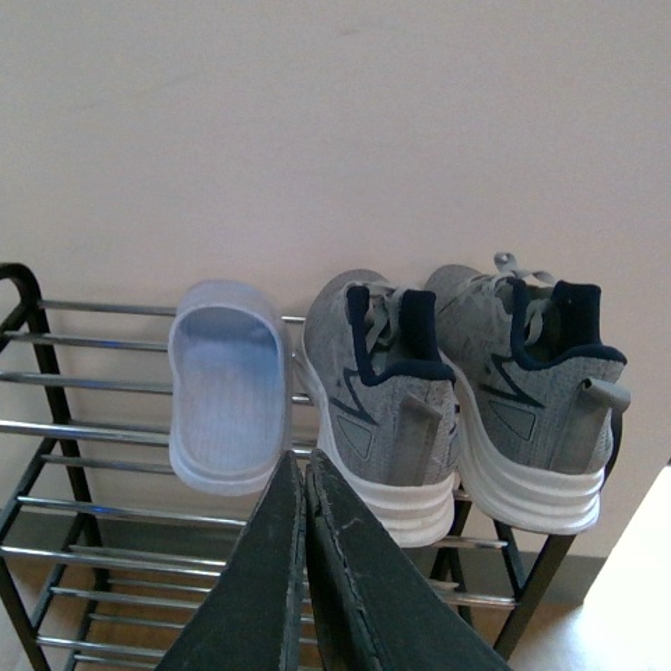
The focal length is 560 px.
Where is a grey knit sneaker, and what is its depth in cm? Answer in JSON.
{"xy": [540, 394], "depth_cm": 29.5}
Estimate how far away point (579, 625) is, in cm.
83.2
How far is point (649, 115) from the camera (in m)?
0.442
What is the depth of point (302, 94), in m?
0.454
